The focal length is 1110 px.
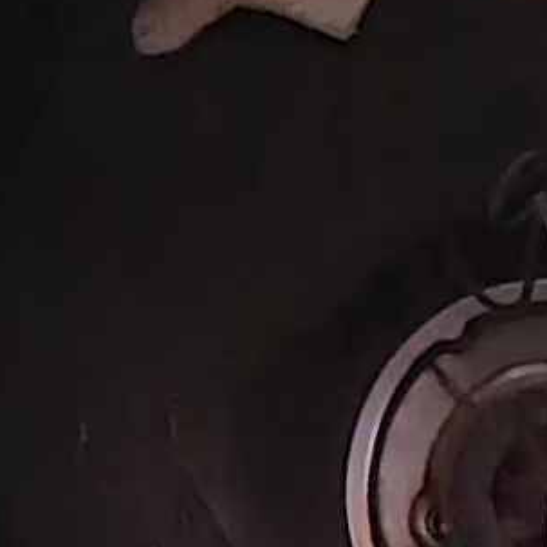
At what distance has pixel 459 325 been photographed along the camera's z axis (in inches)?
25.15

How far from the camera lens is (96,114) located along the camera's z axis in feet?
2.384

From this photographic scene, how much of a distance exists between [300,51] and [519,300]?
0.660ft

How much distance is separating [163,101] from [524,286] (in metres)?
0.259

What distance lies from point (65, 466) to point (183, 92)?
0.776 ft

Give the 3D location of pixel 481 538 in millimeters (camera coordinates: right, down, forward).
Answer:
(109, 137, 594)

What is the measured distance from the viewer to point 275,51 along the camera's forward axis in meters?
0.676

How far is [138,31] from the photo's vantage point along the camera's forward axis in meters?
0.682

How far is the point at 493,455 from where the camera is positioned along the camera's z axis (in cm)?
59.5

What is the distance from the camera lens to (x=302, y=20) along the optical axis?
0.660 meters

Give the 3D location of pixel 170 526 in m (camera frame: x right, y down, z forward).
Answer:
(-0.058, 0.143, 0.666)

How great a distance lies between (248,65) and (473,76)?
5.66 inches

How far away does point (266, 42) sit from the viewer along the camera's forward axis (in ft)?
2.200

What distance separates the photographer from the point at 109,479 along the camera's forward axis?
2.170 feet

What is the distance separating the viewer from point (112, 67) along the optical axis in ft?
2.311

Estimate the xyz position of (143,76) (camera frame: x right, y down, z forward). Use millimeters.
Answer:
(-83, -126, 704)
